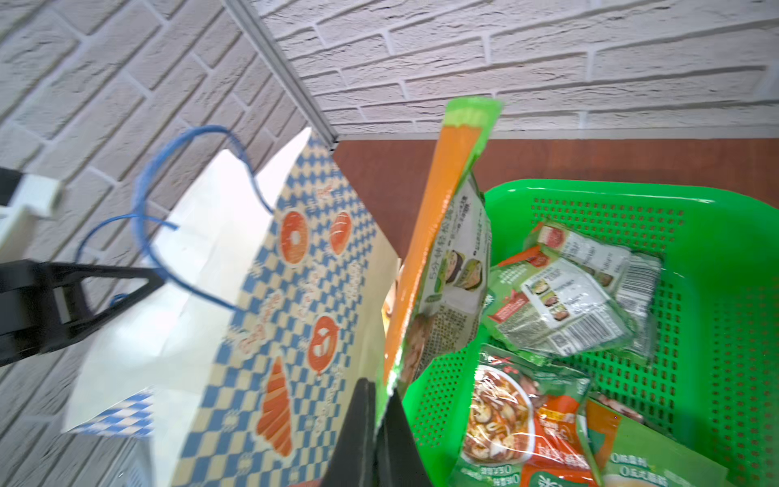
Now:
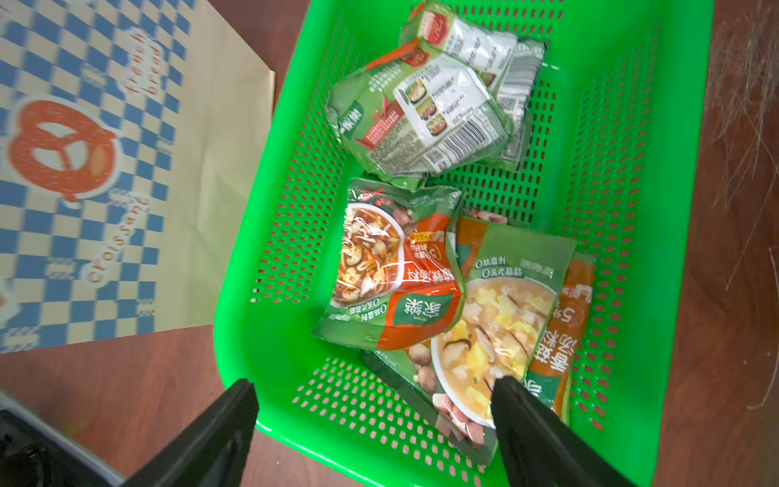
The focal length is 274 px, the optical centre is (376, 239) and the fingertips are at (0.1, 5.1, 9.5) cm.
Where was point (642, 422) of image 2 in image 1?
out of view
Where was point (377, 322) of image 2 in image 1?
out of view
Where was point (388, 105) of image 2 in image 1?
[515, 294]
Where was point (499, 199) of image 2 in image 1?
[631, 390]
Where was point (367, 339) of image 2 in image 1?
out of view
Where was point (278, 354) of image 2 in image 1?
out of view
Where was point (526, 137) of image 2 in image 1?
[652, 334]
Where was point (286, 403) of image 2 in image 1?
out of view
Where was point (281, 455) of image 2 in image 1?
out of view
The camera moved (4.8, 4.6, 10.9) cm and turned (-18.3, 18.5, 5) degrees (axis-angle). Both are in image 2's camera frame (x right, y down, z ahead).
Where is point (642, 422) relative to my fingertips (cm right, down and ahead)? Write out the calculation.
Match in image 1: out of view, so can't triangulate
Depth by eye ≈ 13.6 cm
Right of the camera ≈ 13.3 cm
Down from the camera ≈ 8.5 cm
Offset = (right, down, depth) − fingertips = (13.3, 8.5, 13.6) − (0.1, 5.1, 9.5) = (13.2, 3.4, 4.1) cm
Would the fingertips close on that exact spot? no
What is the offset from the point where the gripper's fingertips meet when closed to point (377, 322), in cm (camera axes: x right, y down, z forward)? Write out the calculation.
Match in image 1: out of view, so can't triangulate
Depth by eye ≈ 22.5 cm
Right of the camera ≈ 0.1 cm
Down from the camera ≈ 6.3 cm
Offset = (right, down, depth) − fingertips = (0.1, 6.3, 22.5) − (0.1, 5.1, 9.5) = (0.0, 1.2, 13.0) cm
Would the fingertips close on that exact spot? no
